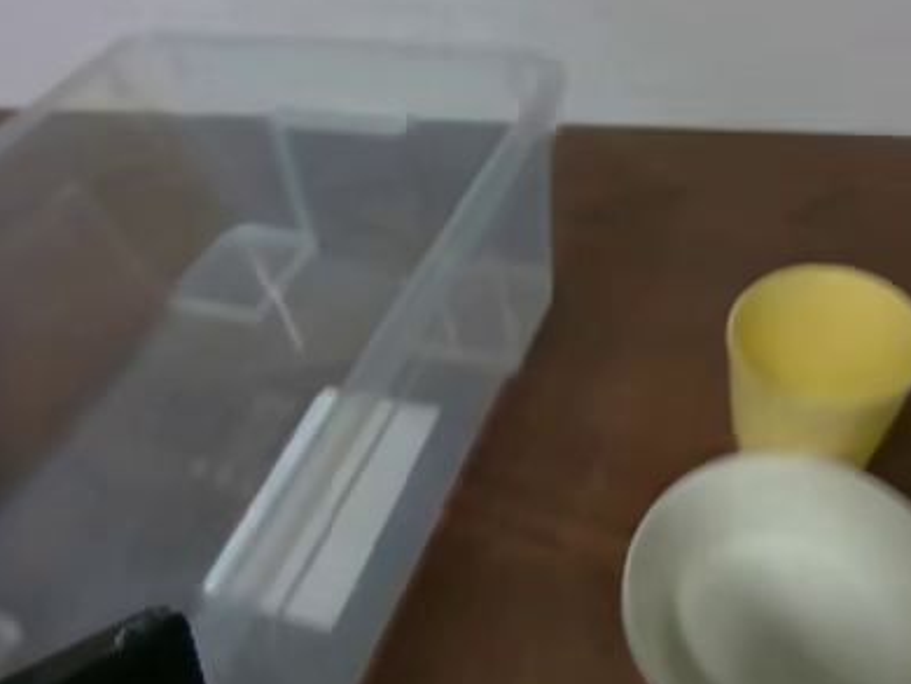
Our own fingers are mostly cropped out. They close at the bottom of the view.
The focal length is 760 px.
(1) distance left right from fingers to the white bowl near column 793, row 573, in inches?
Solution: 4 right
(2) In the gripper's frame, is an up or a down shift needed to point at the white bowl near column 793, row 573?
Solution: down
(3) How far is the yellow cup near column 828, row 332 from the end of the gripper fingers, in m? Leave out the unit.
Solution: 0.28
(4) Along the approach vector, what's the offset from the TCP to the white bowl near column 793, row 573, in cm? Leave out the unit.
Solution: 19
